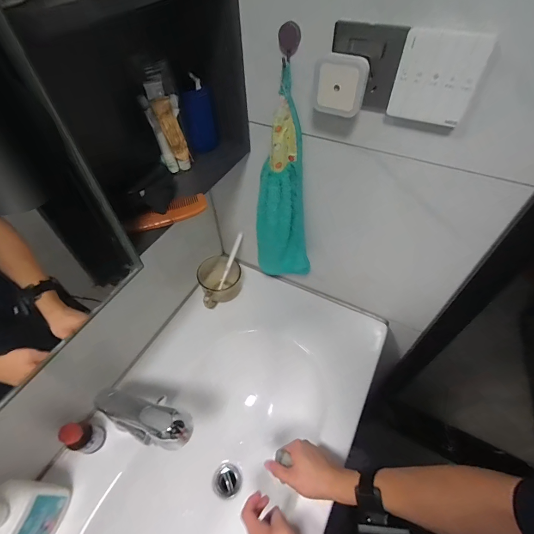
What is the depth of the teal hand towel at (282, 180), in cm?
56.9
